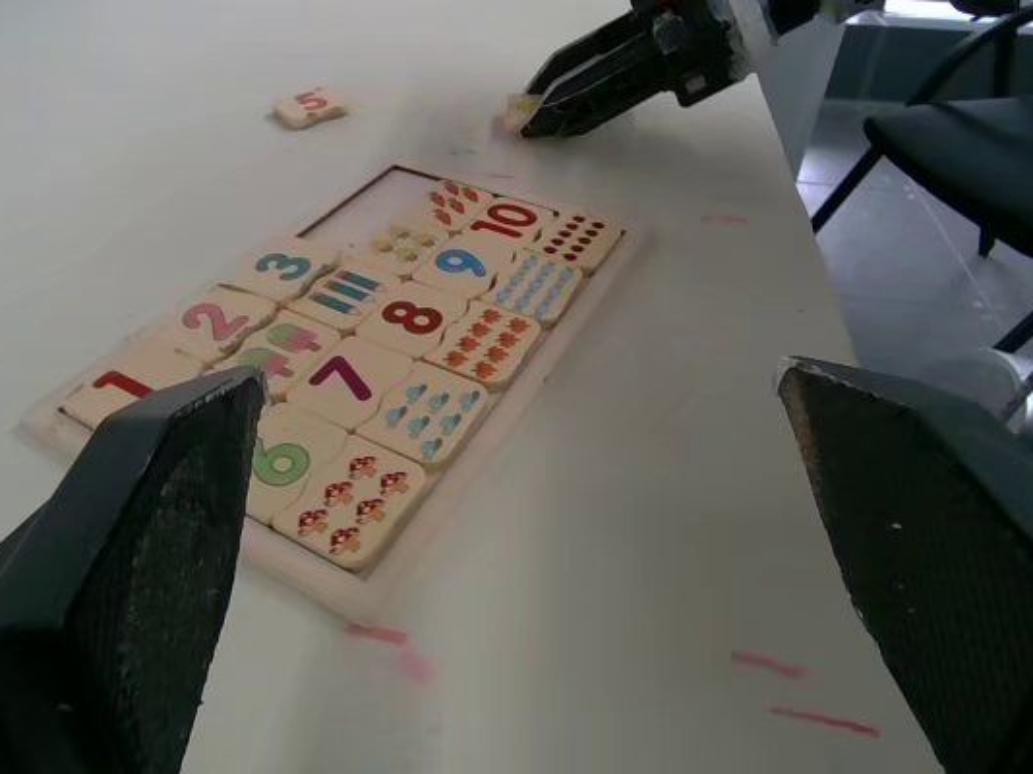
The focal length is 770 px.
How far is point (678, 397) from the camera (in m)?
0.241
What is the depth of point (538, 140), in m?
0.384
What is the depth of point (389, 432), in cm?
22.3
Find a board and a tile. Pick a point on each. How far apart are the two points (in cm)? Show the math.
Board: at (407, 333), depth ≈ 25.8 cm
Tile: at (428, 416), depth ≈ 22.8 cm
Difference across the image ≈ 2.5 cm
Depth difference = 25.8 − 22.8 = 3.0 cm
Distance = √(difference across the image² + depth difference²) = √(2.5² + 3.0²) = 3.9 cm
